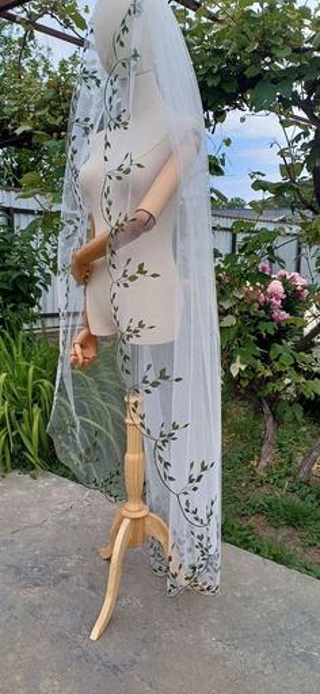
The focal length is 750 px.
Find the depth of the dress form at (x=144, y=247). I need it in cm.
Approximately 180.7 cm.

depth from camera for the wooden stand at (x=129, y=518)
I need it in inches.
Approximately 79.5 in.

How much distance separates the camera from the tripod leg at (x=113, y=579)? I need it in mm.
Approximately 1962 mm.

